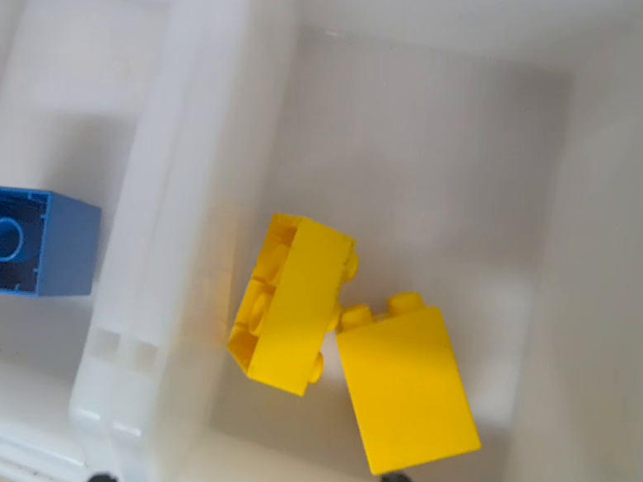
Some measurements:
### If the blue lego seen at [30, 233] is towed to the left on screen, is it being pulled toward the yellow brick seen at [398, 357]?
no

### In a pixel editor, which arrow, right or left, would you hold to drag a marker placed on the yellow brick seen at [398, 357] over to the blue lego seen at [30, 233]?
left

### If the robot collected items in top-down order as shown in the photo, which of the yellow brick seen at [398, 357] or the blue lego seen at [30, 233] would be collected earlier?
the blue lego

